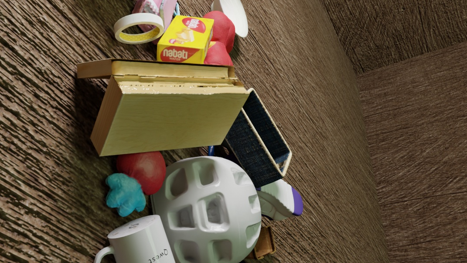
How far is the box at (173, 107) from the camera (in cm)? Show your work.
Edges: (99, 109), (248, 95)
Real size ≈ 25.1 cm
Size in pixels = sqrt((248 - 99)^2 + (109 - 95)^2) = 150 px
Focal length ≈ 400 px
Distance from the camera = focal length * real size / size in pixels = 400 * 25.1 / 150 = 66.9 cm
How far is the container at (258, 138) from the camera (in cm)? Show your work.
Edges: (240, 109), (281, 178)
Real size ≈ 17.8 cm
Size in pixels = sqrt((281 - 240)^2 + (178 - 109)^2) = 80 px
Distance from the camera = focal length * real size / size in pixels = 400 * 17.8 / 80 = 89.0 cm
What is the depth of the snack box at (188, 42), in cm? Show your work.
Edges: (158, 41), (210, 41)
Real size ≈ 11.2 cm
Size in pixels = 210 - 158 = 52 px
Distance from the camera = focal length * real size / size in pixels = 400 * 11.2 / 52 = 86.2 cm
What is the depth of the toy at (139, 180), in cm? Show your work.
Edges: (127, 154), (127, 216)
Real size ≈ 10.2 cm
Size in pixels = 216 - 154 = 62 px
Distance from the camera = focal length * real size / size in pixels = 400 * 10.2 / 62 = 65.8 cm
